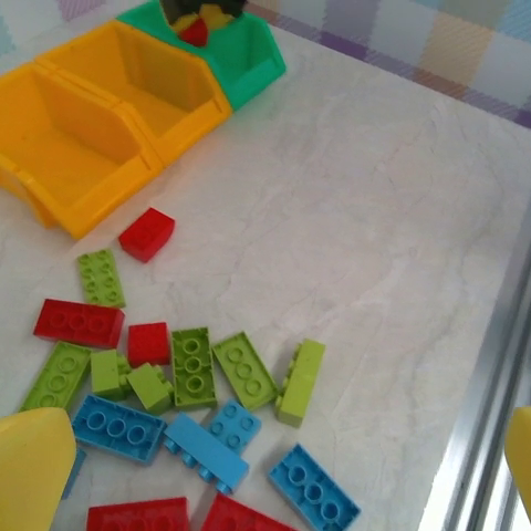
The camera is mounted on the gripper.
**My fingers need to get to the blue brick at (185, 437). Left or right, up or down, forward or back, by how much each?
[A] 72 mm to the right, 171 mm up and 155 mm forward
[B] 72 mm to the right, 171 mm down and 155 mm forward
[C] 72 mm to the left, 171 mm down and 155 mm forward
[D] 72 mm to the left, 171 mm up and 155 mm forward**
[C] 72 mm to the left, 171 mm down and 155 mm forward

**You're looking through the wrist camera. How would you move to aim straight at the blue lego at (300, 480)?
[A] 10 mm to the right and 202 mm down
[B] 10 mm to the right and 202 mm up**
[A] 10 mm to the right and 202 mm down

**Give me the fingertip distance to the lime green lego at (249, 376).
[A] 272 mm
[B] 137 mm
[C] 69 mm
[D] 35 mm**
[A] 272 mm

**Determine the axial distance between the fingertips and the blue lego at (300, 480).
[A] 380 mm
[B] 144 mm
[C] 234 mm**
[B] 144 mm

